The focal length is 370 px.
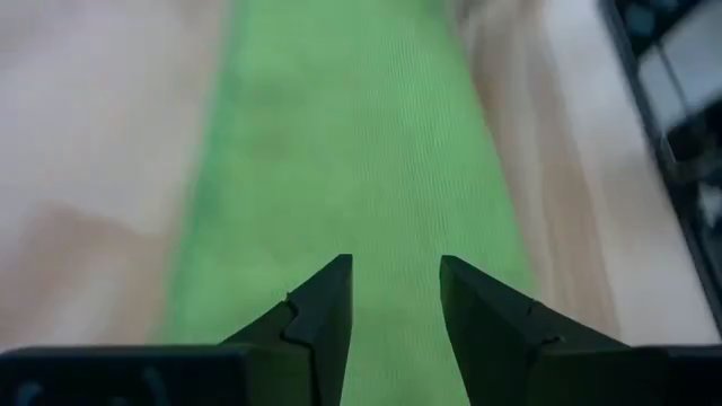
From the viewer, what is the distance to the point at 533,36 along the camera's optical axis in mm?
298

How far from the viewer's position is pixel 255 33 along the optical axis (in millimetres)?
203

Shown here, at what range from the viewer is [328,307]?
7.2cm

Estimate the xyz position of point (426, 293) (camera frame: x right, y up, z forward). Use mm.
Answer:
(26, -37, 153)

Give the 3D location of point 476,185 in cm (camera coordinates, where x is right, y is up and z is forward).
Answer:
(5.9, 1.1, 19.1)

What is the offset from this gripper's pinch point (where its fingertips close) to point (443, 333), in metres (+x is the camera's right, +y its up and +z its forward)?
(0.022, -0.032, 0.037)

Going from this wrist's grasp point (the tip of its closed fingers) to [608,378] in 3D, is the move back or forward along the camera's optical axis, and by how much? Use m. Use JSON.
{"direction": "back", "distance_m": 0.067}

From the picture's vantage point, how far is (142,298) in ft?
0.41

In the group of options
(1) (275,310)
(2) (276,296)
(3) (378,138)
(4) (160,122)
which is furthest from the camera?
(3) (378,138)

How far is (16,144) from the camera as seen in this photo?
138mm

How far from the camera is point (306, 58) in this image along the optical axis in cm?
20.4

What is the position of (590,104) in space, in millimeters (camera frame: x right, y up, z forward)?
(168, 76, 269)

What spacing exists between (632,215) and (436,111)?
0.13 m

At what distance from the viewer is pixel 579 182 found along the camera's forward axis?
21.9 centimetres

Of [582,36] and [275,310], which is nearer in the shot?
[275,310]

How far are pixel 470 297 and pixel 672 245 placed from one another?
0.21 meters

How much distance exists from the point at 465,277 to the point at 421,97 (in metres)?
0.15

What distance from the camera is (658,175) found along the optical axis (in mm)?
245

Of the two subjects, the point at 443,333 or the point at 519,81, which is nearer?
the point at 443,333

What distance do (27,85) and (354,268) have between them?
0.16 m

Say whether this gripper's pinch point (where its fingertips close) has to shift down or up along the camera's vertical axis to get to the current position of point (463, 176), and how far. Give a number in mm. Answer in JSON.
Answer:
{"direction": "up", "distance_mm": 35}

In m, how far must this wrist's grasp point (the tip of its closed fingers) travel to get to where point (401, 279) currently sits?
0.04

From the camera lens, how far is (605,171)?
23.2 cm

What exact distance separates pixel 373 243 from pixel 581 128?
186 mm

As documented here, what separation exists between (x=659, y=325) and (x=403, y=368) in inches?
5.49

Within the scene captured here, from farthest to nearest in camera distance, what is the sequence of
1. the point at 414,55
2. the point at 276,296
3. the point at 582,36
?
the point at 582,36, the point at 414,55, the point at 276,296

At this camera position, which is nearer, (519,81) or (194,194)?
(194,194)
